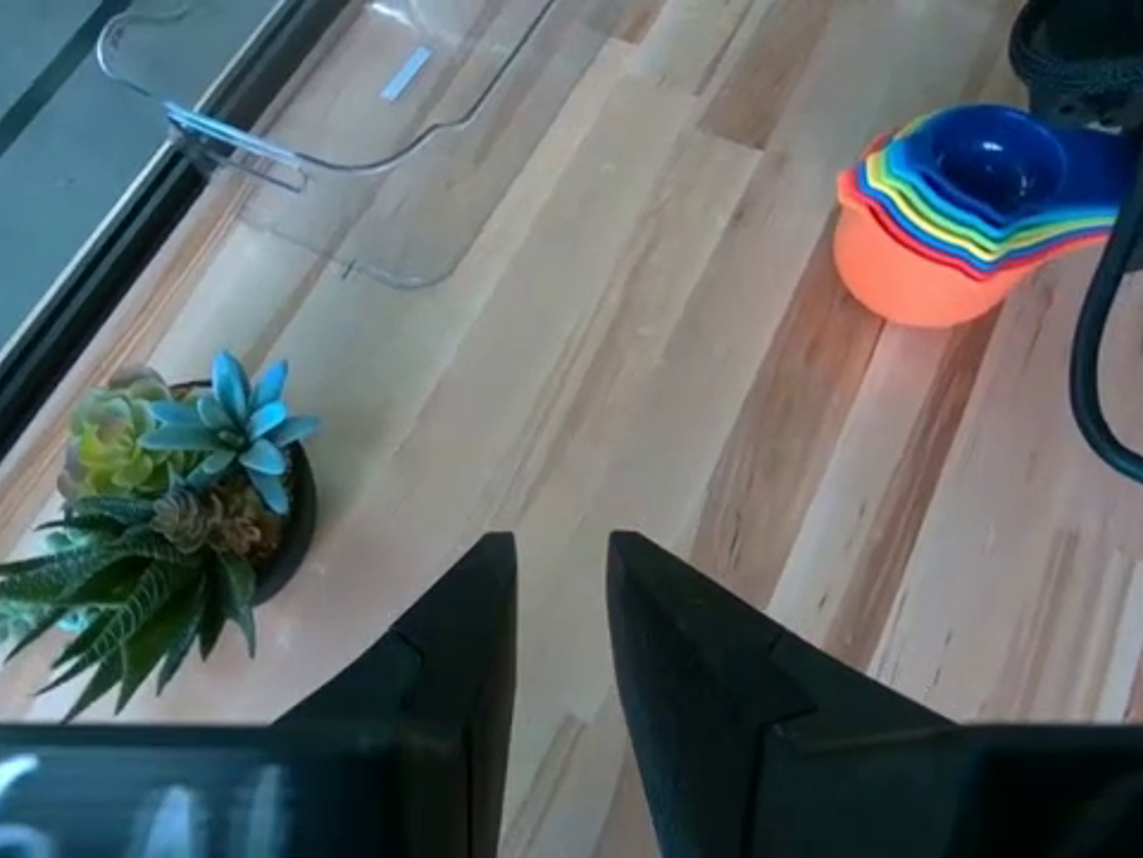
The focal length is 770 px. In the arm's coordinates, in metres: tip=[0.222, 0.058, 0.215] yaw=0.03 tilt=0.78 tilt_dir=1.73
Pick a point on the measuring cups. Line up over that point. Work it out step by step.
Measuring cups: at (958, 203)
Spot straight below the gripper: (595, 708)
Offset right in the image: about 0.151 m
Offset up in the image: about 0.177 m
Image right, in the arm's axes = (cos(yaw), sin(yaw)) = (cos(0.03), sin(0.03)) = (1.000, 0.030)
Image up, in the arm's axes = (-sin(yaw), cos(yaw)) = (-0.030, 1.000)
Move = offset right * image right + offset up * image up = 0.151 * (1.000, 0.030) + 0.177 * (-0.030, 1.000) = (0.146, 0.182) m
Goal = tip + move = (0.222, 0.058) + (0.146, 0.182) = (0.368, 0.240) m
Distance to move = sqrt(0.146^2 + 0.182^2) = 0.233 m
Lined up already (within 0.02 m)? 0.233 >= 0.02, so no
